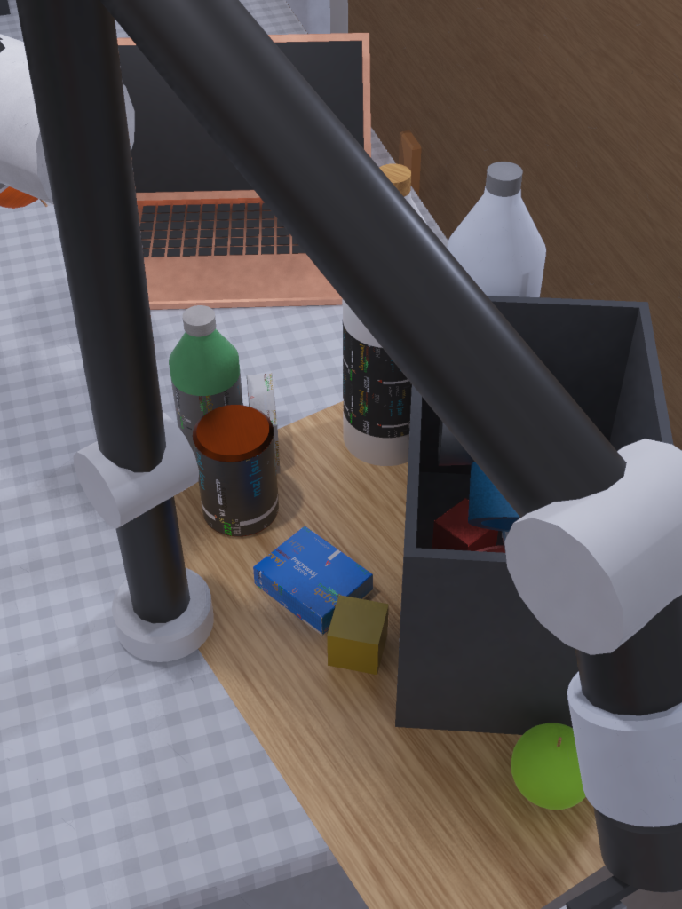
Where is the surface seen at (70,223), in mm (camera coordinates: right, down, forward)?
(-163, -139, 698)

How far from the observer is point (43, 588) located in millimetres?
1066

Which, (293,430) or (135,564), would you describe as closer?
(135,564)

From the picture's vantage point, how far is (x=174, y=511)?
0.926m

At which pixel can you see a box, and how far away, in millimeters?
[311,578], 1039 millimeters

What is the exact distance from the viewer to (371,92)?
2395 mm

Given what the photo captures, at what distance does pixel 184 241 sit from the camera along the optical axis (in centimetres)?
142.9

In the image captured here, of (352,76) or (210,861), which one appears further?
(352,76)

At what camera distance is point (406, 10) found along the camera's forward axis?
209.6cm

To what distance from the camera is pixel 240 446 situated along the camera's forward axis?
40.87 inches

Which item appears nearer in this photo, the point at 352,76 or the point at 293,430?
the point at 293,430

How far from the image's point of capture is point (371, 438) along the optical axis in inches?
45.26

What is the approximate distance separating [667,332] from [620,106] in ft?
0.949

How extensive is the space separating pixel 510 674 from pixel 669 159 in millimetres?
751

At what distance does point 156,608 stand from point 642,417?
43.6 cm

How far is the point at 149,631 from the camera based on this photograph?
3.243ft

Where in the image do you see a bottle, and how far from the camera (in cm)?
[202,370], 108.1 cm

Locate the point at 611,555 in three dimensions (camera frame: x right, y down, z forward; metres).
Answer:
(0.106, 0.040, 0.457)

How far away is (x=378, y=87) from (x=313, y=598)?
158.3 cm
